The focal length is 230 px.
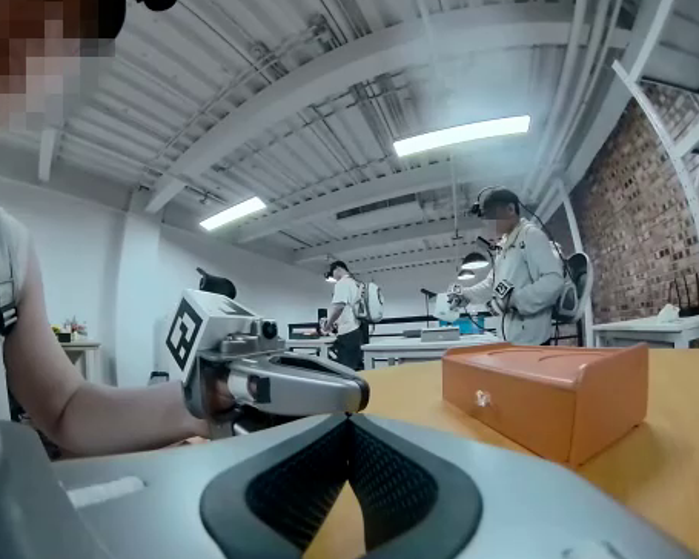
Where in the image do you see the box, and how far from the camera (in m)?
(549, 389), 0.164 m

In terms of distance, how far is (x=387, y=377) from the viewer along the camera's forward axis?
2.064ft

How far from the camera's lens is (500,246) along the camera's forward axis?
1169 millimetres

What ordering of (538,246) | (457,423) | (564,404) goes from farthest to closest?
(538,246)
(457,423)
(564,404)

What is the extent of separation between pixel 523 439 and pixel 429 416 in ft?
0.54

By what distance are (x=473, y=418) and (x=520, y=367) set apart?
121mm

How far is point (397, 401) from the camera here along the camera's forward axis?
422 mm

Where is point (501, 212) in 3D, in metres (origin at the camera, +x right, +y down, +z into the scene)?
(0.813, -0.377, 1.108)

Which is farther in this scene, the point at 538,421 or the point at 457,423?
the point at 457,423

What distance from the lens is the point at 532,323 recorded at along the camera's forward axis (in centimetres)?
93.1

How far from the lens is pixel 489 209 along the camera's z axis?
1136 millimetres

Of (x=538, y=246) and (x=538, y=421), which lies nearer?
(x=538, y=421)

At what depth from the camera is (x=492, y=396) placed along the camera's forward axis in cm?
25.6

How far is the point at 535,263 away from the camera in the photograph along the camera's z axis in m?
0.93

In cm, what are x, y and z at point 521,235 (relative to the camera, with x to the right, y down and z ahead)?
(87.4, -24.3, 102.3)

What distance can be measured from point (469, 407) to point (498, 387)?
3.58 inches

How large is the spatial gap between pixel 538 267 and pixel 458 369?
3.053 ft

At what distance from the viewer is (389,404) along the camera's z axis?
1.332 ft
